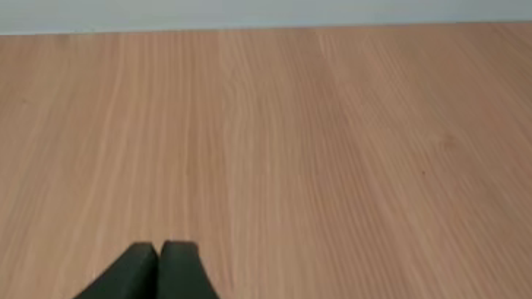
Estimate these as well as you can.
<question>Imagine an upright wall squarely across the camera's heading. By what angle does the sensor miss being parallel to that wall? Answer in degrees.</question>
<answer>39 degrees.</answer>
